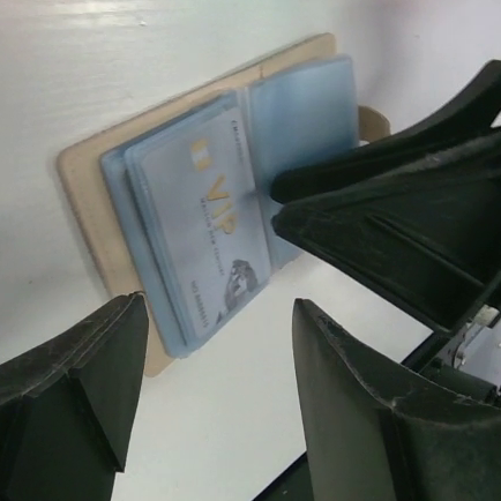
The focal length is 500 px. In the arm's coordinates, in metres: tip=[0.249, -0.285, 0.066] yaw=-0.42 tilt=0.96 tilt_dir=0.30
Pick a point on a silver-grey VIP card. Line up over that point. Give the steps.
Silver-grey VIP card: at (191, 163)
Where the gripper would land: (111, 265)
Gap right in the image ≈ 0.034 m
Gap up in the image ≈ 0.035 m
Image right, in the arm's axes = (cos(yaw), sin(yaw)) = (cos(-0.42), sin(-0.42)) = (0.913, -0.408)
Image up, in the arm's axes = (-sin(yaw), cos(yaw)) = (0.408, 0.913)
Move = gap right · image right + gap up · image up = 0.034 · (0.913, -0.408) + 0.035 · (0.408, 0.913) = (0.045, 0.018) m
Target = tip + move = (0.249, -0.285) + (0.045, 0.018) = (0.294, -0.267) m
Distance to move = √(0.045² + 0.018²) = 0.048 m
Lined up already (within 0.02 m)? 0.048 ≥ 0.02, so no
